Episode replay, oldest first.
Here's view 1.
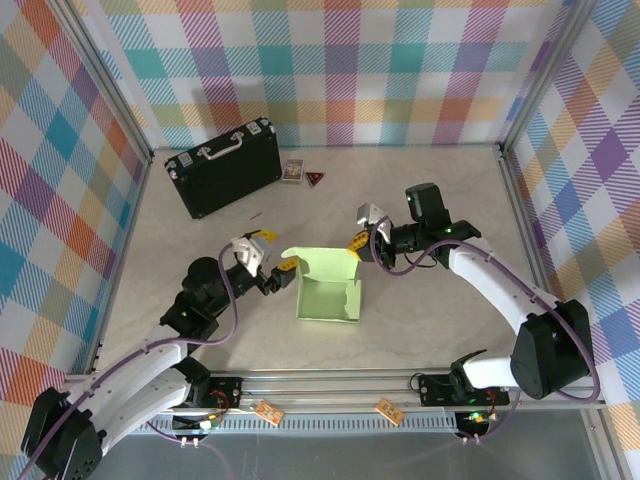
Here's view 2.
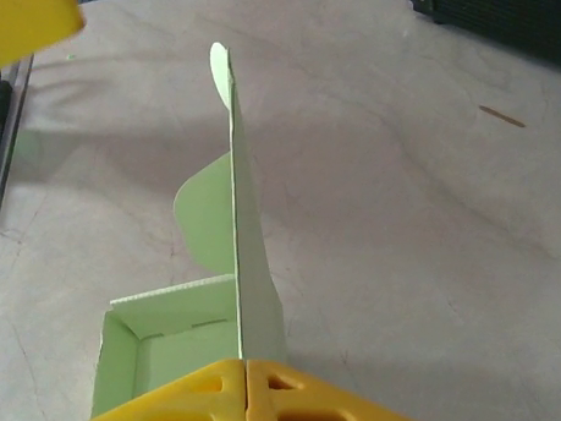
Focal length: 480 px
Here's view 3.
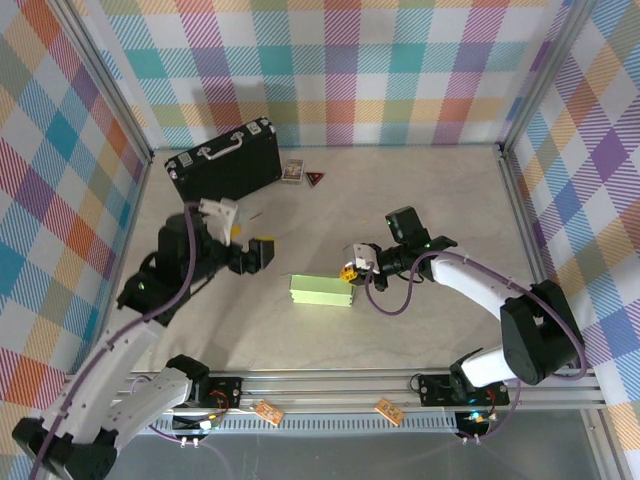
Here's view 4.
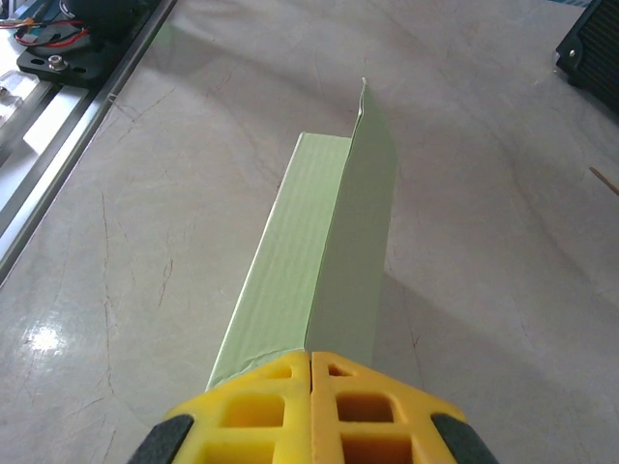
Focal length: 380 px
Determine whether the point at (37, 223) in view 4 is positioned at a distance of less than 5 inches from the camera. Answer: nope
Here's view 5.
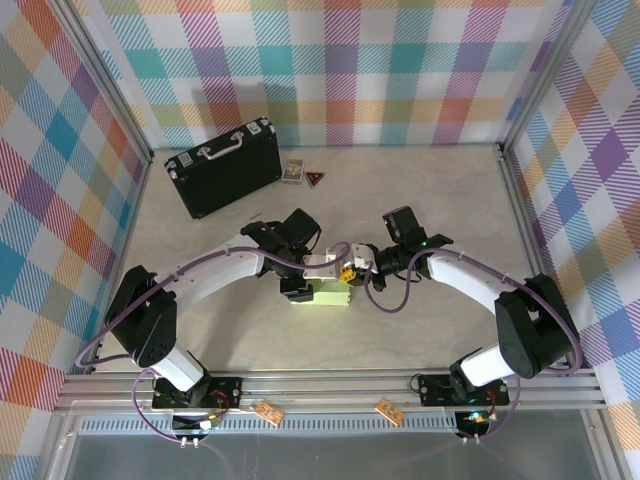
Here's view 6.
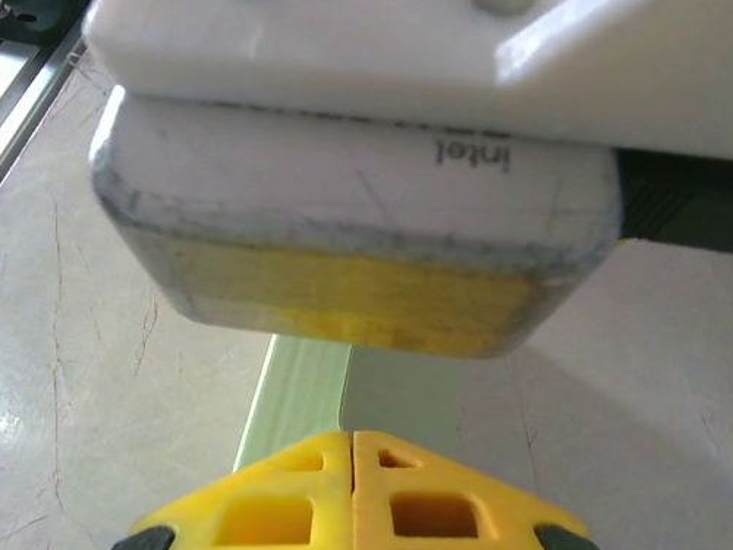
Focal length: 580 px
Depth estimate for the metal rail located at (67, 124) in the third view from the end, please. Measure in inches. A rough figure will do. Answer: 12
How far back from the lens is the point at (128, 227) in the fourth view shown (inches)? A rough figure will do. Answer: 10
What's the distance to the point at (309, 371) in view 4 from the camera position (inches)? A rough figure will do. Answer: 3
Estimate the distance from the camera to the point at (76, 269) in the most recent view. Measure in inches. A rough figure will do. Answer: 10
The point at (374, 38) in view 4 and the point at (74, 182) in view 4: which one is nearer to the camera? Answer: point at (74, 182) in view 4
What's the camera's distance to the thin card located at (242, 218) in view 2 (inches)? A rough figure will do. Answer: 5
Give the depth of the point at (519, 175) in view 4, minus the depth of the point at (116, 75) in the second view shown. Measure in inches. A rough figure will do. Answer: -7
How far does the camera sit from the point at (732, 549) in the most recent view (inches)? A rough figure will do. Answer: 9
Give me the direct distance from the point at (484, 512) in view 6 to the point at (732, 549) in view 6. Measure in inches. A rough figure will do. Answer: 8
